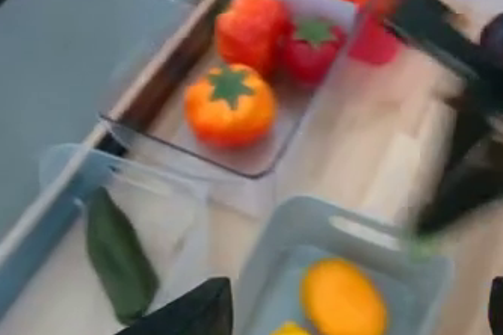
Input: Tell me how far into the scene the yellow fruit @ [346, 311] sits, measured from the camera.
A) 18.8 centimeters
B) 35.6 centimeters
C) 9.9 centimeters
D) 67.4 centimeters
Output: B
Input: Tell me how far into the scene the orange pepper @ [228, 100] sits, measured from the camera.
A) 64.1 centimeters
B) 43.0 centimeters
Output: B
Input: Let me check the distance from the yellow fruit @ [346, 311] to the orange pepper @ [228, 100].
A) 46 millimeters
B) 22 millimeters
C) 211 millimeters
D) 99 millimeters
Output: C
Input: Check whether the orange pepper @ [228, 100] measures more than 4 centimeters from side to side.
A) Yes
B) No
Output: A
